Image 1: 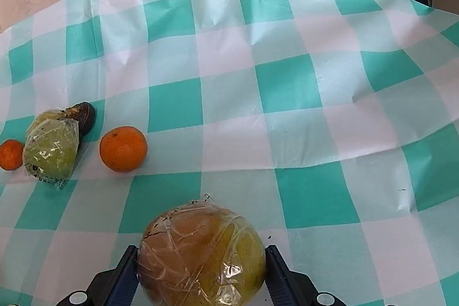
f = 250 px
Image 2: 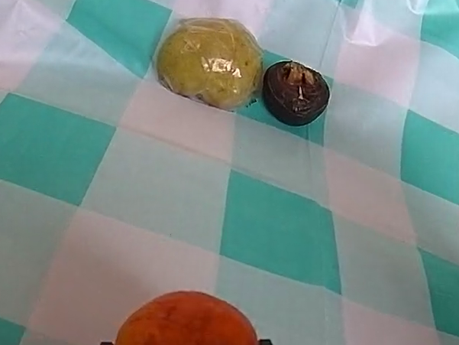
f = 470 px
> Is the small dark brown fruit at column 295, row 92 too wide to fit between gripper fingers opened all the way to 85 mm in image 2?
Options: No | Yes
No
